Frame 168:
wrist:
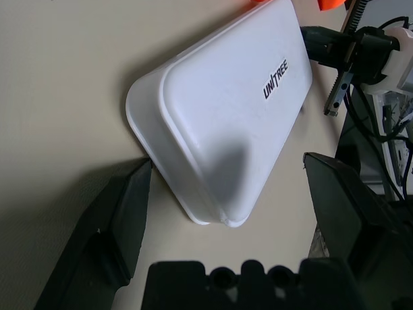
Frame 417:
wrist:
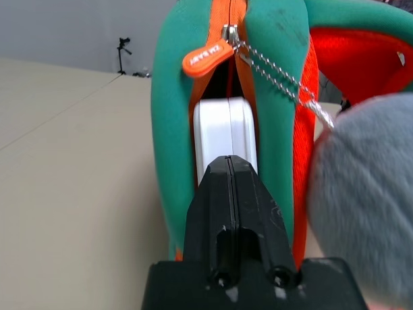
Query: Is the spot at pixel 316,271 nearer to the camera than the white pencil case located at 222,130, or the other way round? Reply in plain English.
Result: The spot at pixel 316,271.
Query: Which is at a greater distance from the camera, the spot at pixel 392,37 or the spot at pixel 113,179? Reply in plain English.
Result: Probably the spot at pixel 113,179.
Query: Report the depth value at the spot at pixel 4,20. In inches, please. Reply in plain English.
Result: I'd say 53.7 inches.
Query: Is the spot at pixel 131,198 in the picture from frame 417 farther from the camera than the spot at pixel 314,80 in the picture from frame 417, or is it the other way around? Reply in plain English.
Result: The spot at pixel 131,198 in the picture from frame 417.
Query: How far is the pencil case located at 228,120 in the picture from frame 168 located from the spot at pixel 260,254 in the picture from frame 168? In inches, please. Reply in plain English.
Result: I get 4.5 inches.
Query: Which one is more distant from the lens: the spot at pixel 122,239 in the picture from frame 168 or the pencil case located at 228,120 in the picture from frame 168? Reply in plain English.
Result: The more distant is the pencil case located at 228,120 in the picture from frame 168.
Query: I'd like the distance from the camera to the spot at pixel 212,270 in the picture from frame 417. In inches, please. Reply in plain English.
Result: The spot at pixel 212,270 in the picture from frame 417 sits about 2.5 inches away.
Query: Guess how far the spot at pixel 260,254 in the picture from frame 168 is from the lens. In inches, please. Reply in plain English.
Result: About 7.9 inches.
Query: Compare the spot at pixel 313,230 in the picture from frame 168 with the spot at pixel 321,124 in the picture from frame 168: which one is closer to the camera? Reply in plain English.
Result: The spot at pixel 313,230 in the picture from frame 168 is in front.
